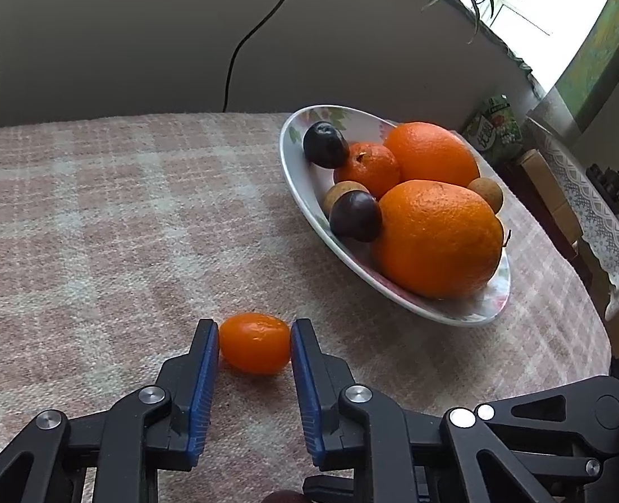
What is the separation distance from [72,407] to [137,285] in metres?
0.057

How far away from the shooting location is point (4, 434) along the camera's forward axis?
2.70 inches

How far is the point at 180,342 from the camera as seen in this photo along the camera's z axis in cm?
12.4

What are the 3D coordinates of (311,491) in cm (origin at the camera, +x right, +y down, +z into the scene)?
(0.4, 8.1, 9.7)

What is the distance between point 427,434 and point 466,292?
0.331ft

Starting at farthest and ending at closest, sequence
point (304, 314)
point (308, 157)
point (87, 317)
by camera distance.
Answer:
point (308, 157) > point (304, 314) > point (87, 317)

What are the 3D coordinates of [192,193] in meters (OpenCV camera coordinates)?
(-0.061, -0.031, 0.174)

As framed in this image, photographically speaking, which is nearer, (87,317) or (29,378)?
(29,378)

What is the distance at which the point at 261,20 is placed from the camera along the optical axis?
12.07 inches

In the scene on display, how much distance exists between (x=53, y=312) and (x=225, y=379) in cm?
7.2

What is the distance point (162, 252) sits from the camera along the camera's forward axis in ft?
0.467

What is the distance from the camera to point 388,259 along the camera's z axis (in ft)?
0.534

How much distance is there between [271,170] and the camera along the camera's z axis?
0.700ft

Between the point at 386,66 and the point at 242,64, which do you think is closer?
the point at 242,64

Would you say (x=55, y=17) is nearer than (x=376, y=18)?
Yes

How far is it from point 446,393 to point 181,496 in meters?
0.140

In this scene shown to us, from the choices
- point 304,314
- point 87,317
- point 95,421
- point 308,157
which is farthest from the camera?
point 308,157

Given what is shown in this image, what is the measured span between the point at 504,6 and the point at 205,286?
7.530ft

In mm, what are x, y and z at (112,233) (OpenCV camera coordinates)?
(-88, -8, 136)

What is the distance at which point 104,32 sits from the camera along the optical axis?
21.8 centimetres

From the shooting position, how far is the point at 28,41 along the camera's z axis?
0.175 m

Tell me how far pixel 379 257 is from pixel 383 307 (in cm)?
3.1

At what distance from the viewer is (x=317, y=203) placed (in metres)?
0.184
